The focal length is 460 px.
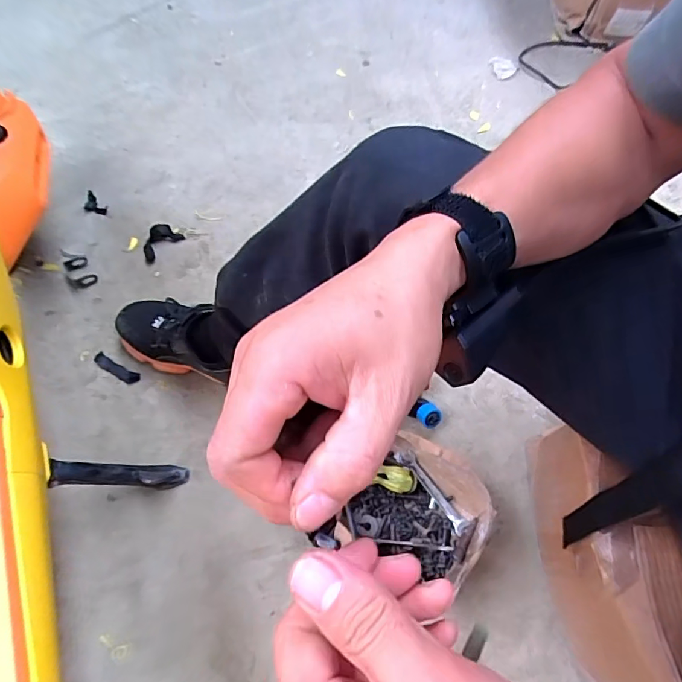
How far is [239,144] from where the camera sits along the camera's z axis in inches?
36.50

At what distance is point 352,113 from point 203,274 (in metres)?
0.50

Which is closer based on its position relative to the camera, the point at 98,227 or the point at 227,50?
the point at 98,227

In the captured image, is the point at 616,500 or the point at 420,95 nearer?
the point at 616,500

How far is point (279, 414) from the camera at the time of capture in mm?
168

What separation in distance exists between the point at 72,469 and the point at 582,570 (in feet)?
1.91

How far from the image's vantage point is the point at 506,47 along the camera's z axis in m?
1.05

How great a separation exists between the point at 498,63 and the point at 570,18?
242mm

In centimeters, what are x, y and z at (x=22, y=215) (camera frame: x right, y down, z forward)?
(-42.1, -16.7, 61.3)

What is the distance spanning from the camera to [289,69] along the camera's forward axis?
3.420ft

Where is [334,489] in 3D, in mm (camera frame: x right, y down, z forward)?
(-2, 54, 170)

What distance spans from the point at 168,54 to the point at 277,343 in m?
1.21

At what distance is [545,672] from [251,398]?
23.54 inches

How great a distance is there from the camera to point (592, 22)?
100.0 cm

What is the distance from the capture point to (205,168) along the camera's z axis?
912 millimetres

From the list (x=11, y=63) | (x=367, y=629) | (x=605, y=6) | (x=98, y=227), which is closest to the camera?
(x=367, y=629)

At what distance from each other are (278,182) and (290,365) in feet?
2.69

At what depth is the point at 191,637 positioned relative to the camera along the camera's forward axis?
22.91 inches

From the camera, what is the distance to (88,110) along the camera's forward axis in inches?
40.04

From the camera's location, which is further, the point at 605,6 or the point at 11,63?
the point at 11,63

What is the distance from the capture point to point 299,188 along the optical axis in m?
0.91

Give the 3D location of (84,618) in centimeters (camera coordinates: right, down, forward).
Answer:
(-31.6, 34.1, 59.1)

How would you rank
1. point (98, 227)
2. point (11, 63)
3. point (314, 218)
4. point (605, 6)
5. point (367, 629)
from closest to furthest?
point (367, 629)
point (314, 218)
point (98, 227)
point (605, 6)
point (11, 63)
